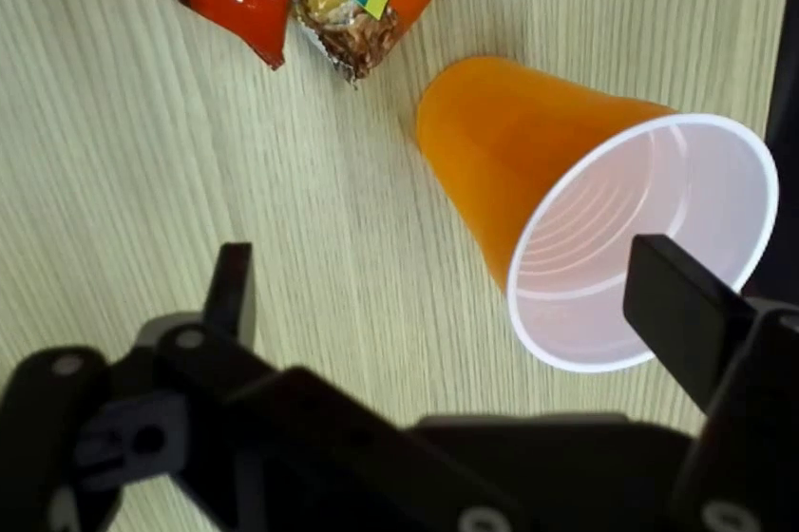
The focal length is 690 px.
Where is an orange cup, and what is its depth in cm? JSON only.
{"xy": [577, 168], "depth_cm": 19.3}
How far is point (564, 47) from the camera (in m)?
0.313
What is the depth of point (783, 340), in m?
0.103
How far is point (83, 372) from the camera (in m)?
0.103
